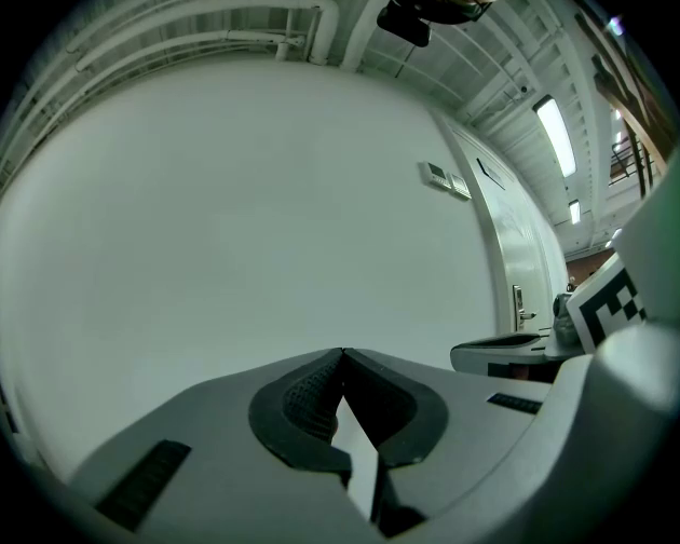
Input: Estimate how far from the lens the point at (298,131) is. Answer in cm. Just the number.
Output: 30.9
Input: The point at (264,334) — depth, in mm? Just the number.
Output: 215
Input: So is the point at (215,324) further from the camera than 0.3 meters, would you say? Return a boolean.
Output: False
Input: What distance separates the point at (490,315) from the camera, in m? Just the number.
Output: 0.372
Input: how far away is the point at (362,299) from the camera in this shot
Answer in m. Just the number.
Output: 0.267
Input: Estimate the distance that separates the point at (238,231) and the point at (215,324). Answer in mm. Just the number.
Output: 145
